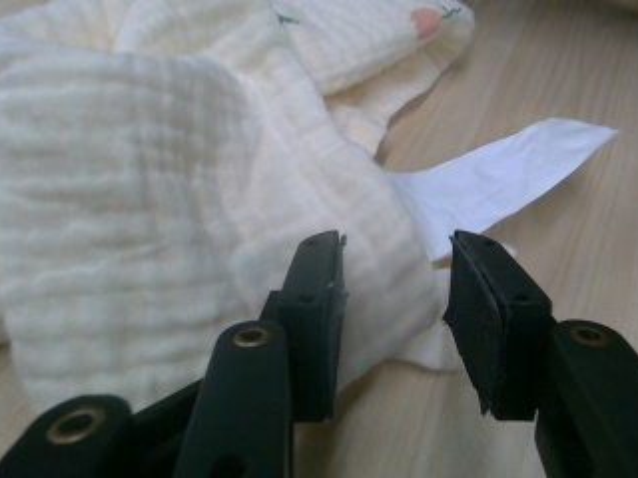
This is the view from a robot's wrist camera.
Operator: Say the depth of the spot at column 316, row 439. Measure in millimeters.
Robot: 113mm
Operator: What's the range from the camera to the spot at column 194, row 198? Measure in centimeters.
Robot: 11.2cm
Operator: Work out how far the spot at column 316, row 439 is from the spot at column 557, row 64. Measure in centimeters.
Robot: 21.1cm
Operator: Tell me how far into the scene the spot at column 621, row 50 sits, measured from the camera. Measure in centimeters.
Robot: 22.4cm
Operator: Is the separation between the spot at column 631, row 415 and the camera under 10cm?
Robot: Yes
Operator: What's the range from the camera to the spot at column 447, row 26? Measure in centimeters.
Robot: 18.5cm
